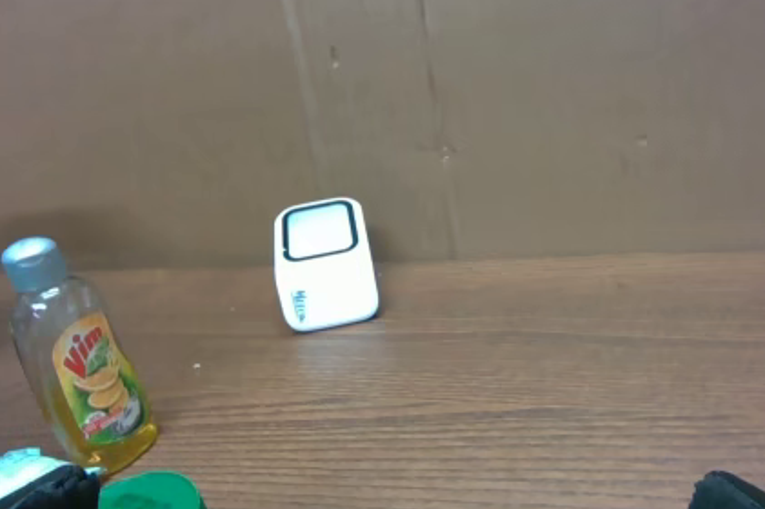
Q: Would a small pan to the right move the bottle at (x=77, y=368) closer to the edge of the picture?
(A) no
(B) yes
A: (B)
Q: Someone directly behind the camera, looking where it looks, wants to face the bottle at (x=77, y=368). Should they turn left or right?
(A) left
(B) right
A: (A)
